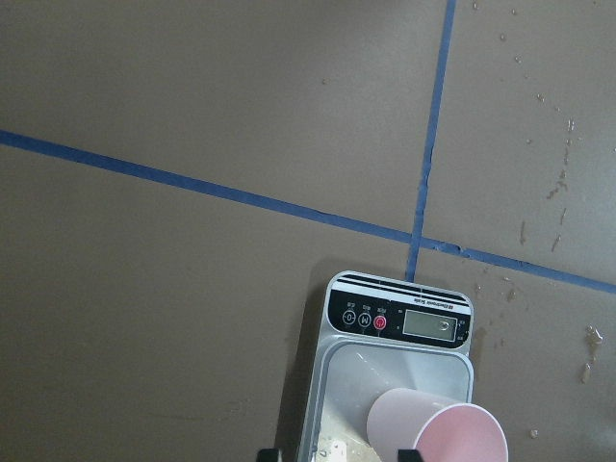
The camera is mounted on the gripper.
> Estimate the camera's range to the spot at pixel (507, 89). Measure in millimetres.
469 millimetres
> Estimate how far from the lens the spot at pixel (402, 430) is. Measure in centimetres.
30.9 centimetres
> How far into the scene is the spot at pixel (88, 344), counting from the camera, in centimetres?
33.5 centimetres
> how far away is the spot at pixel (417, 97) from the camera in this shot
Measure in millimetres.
435 millimetres
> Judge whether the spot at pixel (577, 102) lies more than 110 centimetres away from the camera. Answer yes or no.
no
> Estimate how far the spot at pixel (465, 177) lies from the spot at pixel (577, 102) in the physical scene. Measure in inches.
7.0 inches
